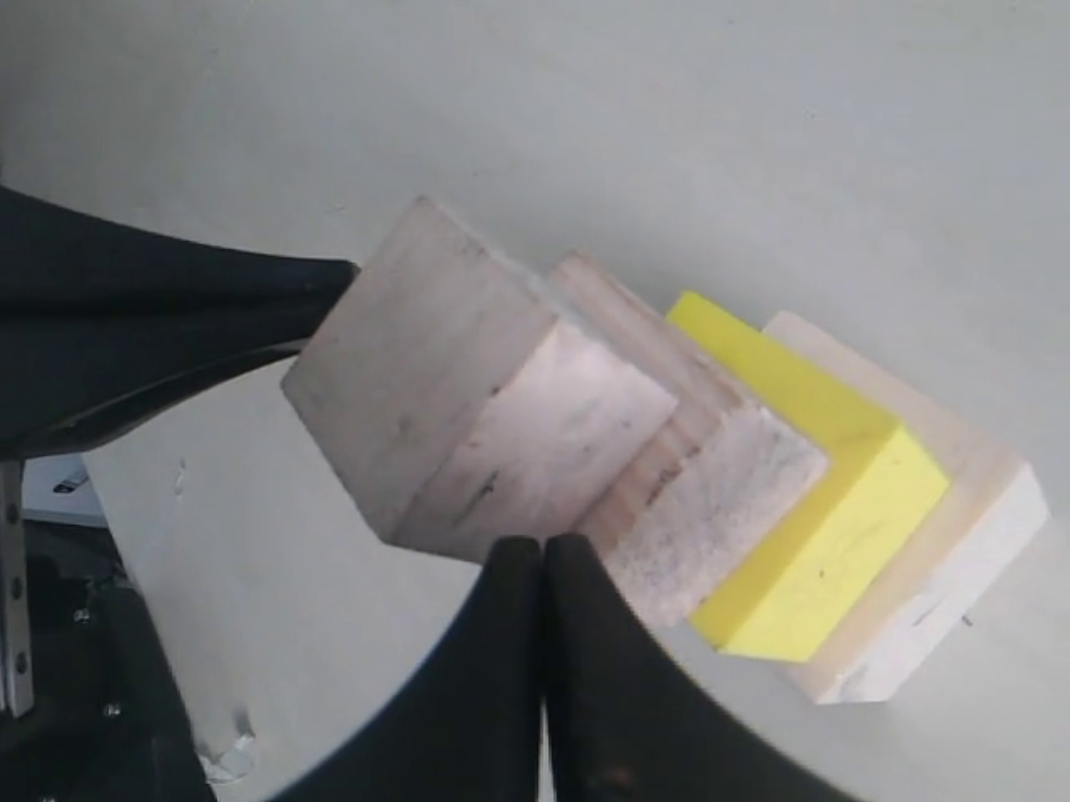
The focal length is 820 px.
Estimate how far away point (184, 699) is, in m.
0.478
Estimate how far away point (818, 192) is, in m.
0.344
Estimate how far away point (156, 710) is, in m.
0.465
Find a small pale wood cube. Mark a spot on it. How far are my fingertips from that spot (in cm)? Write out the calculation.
Where the fingertips would meet: pixel (543, 598), depth ≈ 12.0 cm
Small pale wood cube: pixel (465, 405), depth ≈ 11.0 cm
Ahead = object depth − fingertip depth = 11.0 − 12.0 = -1.0 cm
Right of the fingertips ≈ -1.1 cm
Down from the fingertips ≈ -2.9 cm
Total distance = √(ahead² + right² + down²) = √((-1.0)² + (-1.1)² + (-2.9)²) = 3.3 cm
